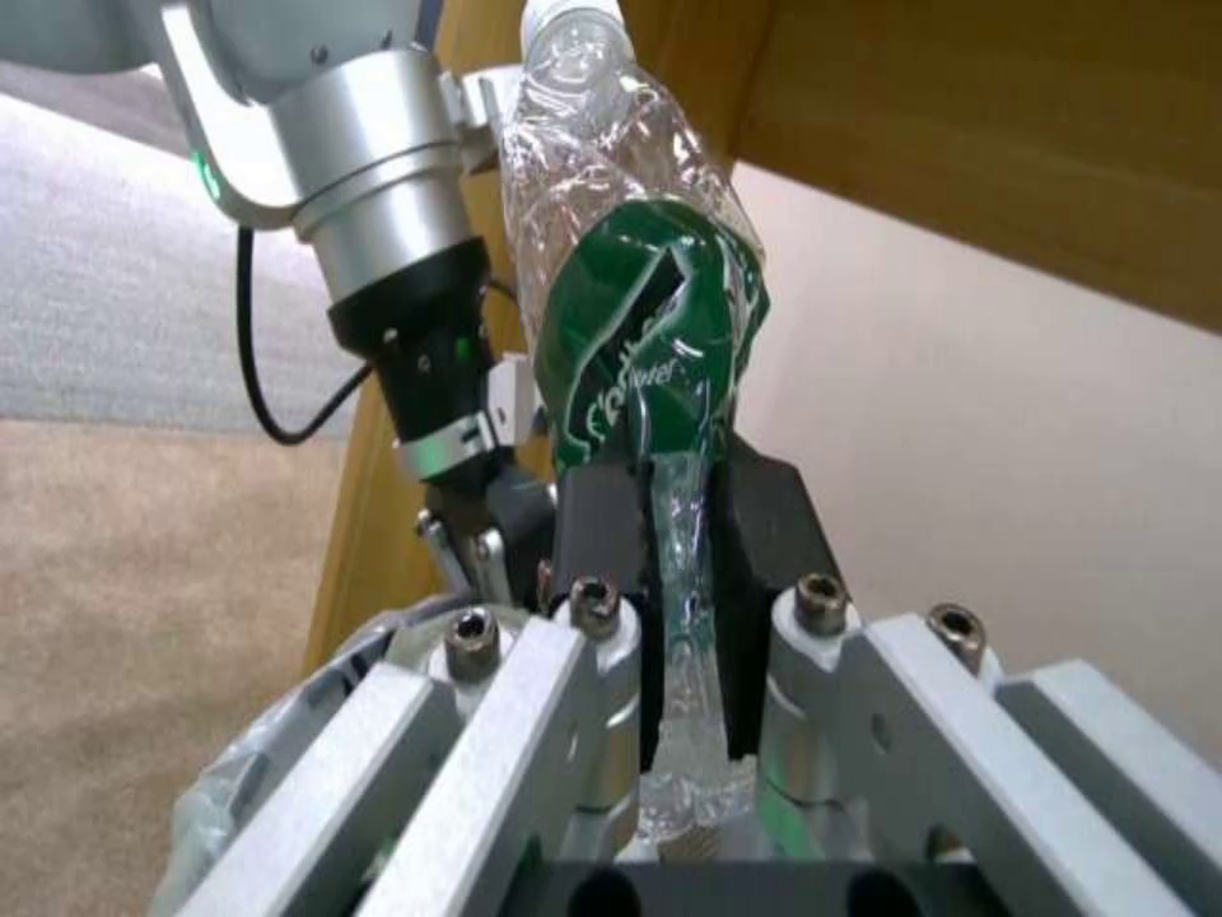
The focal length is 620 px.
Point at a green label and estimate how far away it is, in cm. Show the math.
Location: (660, 301)
Opposite edges: (546, 311), (739, 374)
Size in the image = √((739 − 546)² + (374 − 311)²) = 203 px
True size ≈ 3.8 cm
Depth = focal length × true size ÷ size in the image = 620 × 3.8 ÷ 203 = 11.6 cm
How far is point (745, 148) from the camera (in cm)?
67.9
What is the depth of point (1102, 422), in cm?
63.3
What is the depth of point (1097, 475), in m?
0.635
